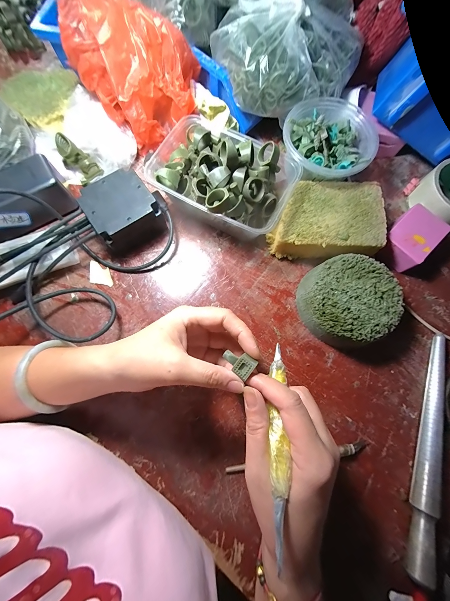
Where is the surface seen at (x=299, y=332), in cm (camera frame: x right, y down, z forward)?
(9.4, 4.0, 28.4)

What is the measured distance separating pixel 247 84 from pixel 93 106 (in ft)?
0.687

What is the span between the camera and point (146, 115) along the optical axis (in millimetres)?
280

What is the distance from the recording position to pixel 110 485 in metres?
0.183

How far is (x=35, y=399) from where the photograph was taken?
208 millimetres

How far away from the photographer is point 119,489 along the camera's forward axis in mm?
186

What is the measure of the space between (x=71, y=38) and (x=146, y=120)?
10.6 centimetres

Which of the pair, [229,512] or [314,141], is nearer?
[229,512]

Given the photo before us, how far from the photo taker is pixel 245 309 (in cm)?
29.0

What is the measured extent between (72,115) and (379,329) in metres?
0.476

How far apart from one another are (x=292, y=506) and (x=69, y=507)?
154 mm

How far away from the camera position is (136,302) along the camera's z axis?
0.291 meters

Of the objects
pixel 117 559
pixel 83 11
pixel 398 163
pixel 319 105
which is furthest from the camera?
pixel 398 163

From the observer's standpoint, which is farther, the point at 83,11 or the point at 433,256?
the point at 433,256

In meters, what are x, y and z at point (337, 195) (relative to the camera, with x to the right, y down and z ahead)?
(0.140, -0.130, 0.283)

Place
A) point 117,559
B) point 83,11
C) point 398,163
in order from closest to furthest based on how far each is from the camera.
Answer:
point 117,559 < point 83,11 < point 398,163

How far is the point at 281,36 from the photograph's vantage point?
25.3 cm

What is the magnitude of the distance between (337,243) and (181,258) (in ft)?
0.643

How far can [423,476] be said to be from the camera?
233mm

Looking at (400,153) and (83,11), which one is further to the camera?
(400,153)

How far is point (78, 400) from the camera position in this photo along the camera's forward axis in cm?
22.6

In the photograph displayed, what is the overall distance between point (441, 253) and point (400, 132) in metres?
0.175

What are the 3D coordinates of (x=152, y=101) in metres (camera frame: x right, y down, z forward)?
(-0.088, -0.240, 0.274)
